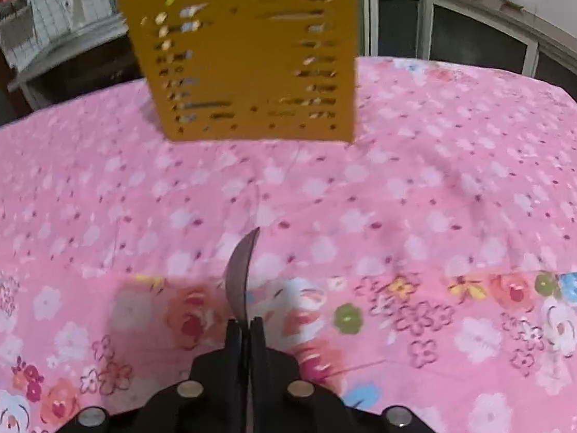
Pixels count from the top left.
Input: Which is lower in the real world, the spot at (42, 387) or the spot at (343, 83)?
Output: the spot at (42, 387)
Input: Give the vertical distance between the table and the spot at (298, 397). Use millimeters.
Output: 53 millimeters
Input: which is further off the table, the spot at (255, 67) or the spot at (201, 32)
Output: the spot at (201, 32)
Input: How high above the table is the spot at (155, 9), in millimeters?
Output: 110 millimeters
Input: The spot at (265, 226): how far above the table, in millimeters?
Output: 0 millimeters
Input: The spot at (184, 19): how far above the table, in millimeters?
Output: 98 millimeters
